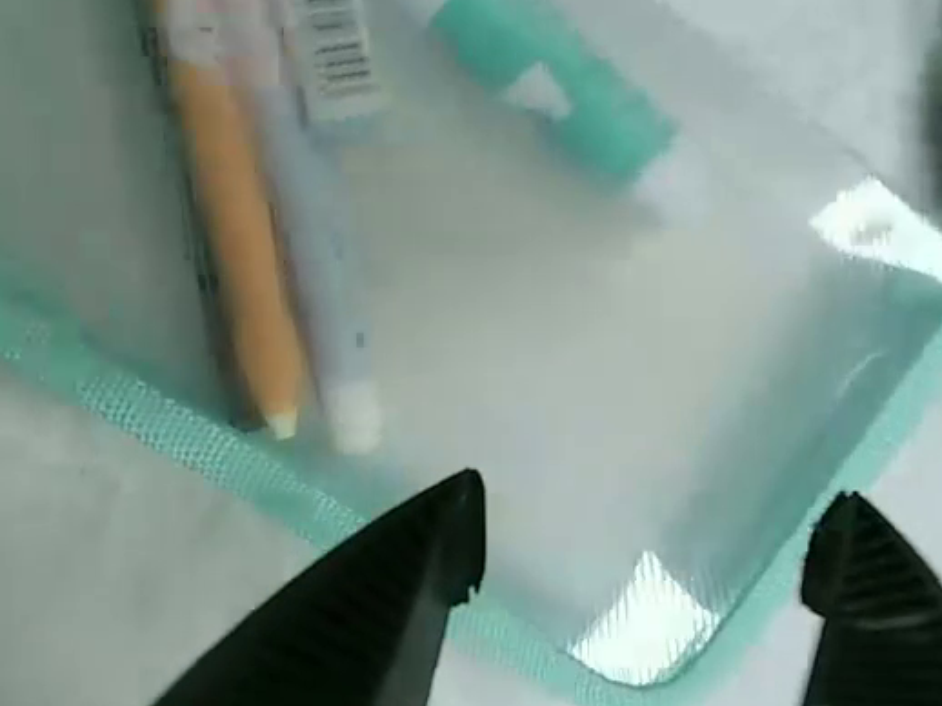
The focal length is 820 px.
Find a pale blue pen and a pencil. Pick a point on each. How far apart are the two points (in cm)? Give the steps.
Pale blue pen: pixel (311, 211), depth: about 17.1 cm
Pencil: pixel (222, 157), depth: about 16.5 cm
Gap across the image: about 1.9 cm
Depth gap = 17.1 - 16.5 = 0.6 cm
Total distance = sqrt(gap across the image^2 + depth gap^2) = sqrt(1.9^2 + 0.6^2) = 2.0 cm
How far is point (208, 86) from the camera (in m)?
0.165
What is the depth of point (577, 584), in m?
0.185
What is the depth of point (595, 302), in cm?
18.5
